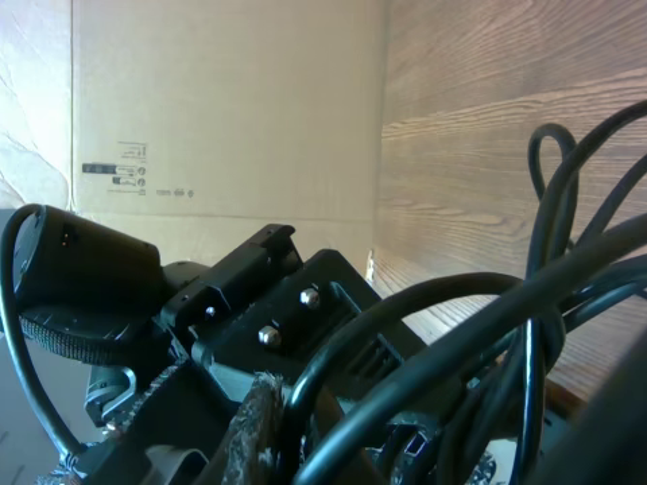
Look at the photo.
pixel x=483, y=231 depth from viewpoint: 66.7cm.
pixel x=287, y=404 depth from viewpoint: 8.1cm.
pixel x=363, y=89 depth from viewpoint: 102.0cm.
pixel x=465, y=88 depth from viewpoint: 71.3cm.
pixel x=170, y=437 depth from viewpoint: 15.2cm.
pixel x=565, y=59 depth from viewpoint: 52.1cm.
